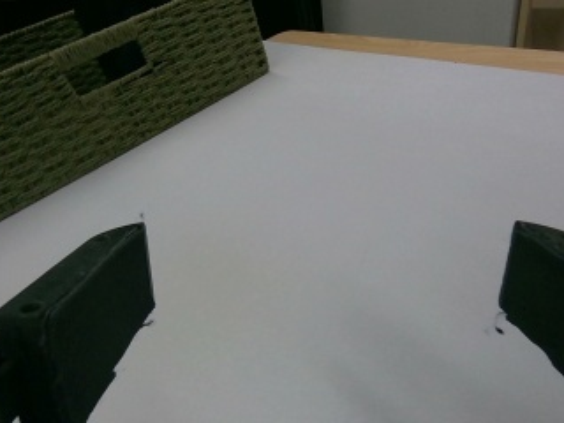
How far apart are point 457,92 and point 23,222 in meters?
0.432

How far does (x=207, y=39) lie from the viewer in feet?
1.463

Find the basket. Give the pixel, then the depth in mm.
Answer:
(94,106), 401 mm

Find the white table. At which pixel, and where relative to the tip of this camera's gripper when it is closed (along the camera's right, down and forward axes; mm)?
(374, 166), offset (62, -42, 190)

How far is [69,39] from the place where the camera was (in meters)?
0.559

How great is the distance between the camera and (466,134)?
0.303 meters

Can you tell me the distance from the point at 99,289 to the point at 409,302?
0.560 feet

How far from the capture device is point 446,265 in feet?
0.705

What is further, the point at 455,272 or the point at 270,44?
the point at 270,44

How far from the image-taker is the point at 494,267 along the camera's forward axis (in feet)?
0.675

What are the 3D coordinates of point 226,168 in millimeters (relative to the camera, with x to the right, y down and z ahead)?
(-51, -40, 356)

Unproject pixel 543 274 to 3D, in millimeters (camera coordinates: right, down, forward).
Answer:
(54, 13, 78)

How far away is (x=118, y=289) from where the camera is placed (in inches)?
2.99

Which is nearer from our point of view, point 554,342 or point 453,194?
point 554,342

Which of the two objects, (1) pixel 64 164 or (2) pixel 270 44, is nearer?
(1) pixel 64 164

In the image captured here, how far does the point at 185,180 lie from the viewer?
357mm

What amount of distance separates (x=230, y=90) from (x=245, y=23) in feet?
0.269

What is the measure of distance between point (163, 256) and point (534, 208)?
0.250 m

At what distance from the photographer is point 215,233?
0.289m
